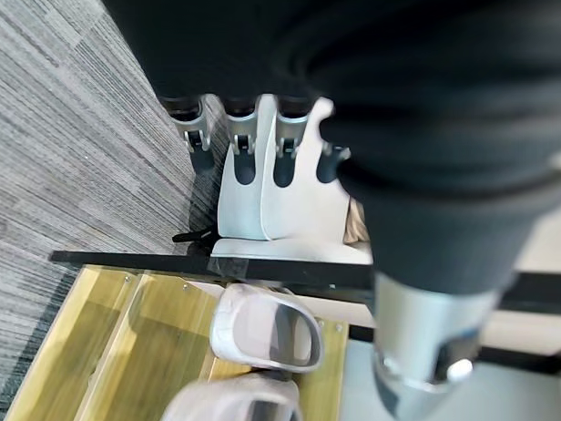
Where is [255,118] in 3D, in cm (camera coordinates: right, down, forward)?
(-1.2, -4.4, 14.1)

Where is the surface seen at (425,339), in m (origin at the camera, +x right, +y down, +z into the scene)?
(0.033, 0.029, 0.062)

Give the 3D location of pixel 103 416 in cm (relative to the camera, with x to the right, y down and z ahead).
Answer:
(-20.7, 24.2, 32.1)

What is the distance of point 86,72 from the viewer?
569 millimetres

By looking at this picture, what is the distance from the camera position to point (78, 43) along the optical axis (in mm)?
562

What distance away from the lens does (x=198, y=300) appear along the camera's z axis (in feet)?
1.40

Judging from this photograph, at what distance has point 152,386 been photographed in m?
0.36

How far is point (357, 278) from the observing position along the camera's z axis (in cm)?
21.3

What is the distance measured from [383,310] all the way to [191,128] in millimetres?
117

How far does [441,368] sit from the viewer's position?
6.4cm

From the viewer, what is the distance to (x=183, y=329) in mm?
405

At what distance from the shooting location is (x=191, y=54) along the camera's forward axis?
0.217 ft

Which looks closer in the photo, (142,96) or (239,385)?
(239,385)

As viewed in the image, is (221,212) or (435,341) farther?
(221,212)

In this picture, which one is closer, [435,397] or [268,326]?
[435,397]

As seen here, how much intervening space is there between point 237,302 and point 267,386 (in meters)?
0.11

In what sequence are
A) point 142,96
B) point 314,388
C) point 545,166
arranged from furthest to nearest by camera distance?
point 142,96 → point 314,388 → point 545,166

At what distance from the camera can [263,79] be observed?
0.07 meters

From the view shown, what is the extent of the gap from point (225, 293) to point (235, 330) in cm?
3.4

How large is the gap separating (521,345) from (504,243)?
1.134 ft

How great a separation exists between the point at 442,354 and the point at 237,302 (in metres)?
0.21

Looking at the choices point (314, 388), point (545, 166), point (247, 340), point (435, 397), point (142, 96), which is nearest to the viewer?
point (545, 166)
